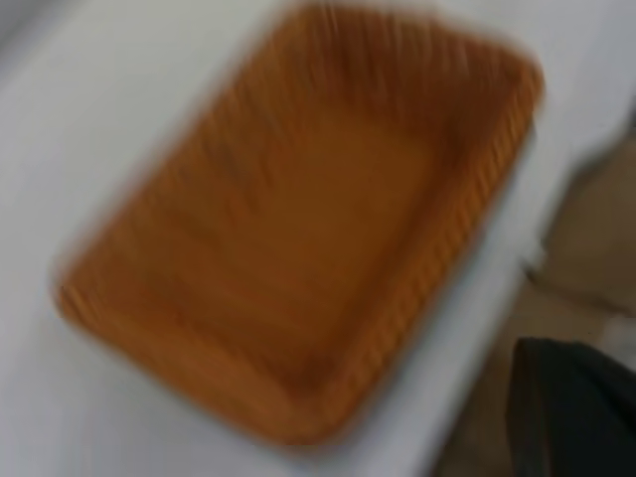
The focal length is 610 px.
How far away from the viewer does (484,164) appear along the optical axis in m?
0.40

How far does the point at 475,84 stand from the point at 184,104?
1.008 ft

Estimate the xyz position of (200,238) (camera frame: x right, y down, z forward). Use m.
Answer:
(-0.099, -0.005, 0.486)

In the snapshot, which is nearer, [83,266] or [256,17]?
[83,266]

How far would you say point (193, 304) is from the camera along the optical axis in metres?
0.48

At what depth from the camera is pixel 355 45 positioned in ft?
1.64

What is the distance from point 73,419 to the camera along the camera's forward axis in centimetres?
48.1

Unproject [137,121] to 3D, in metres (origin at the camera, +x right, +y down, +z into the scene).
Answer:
(-0.190, -0.126, 0.624)

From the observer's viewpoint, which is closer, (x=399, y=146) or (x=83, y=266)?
(x=83, y=266)

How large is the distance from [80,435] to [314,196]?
0.27 metres

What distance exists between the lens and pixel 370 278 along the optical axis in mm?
487

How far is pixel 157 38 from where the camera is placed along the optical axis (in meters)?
0.67

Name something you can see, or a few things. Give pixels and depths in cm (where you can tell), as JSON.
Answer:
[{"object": "tan floor", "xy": [585, 249]}, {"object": "brown basket", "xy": [298, 229], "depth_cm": 51.4}]

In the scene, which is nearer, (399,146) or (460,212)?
(460,212)

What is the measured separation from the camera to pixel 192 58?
2.148ft

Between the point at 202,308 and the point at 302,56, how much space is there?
222mm

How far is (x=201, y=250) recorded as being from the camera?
1.605 ft

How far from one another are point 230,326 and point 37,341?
17.2 cm
